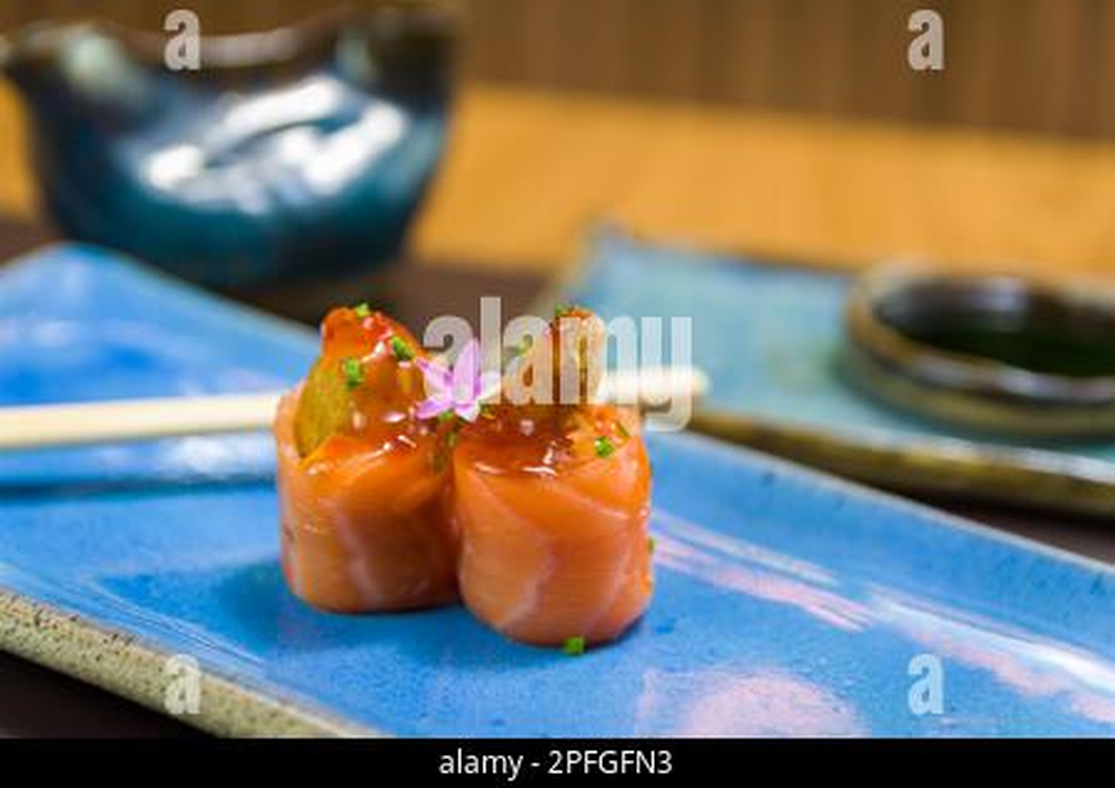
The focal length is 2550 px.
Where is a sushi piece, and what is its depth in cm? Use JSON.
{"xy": [556, 501], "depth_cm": 40.9}
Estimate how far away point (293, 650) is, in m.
0.41
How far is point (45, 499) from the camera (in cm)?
45.3
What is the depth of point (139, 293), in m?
0.54
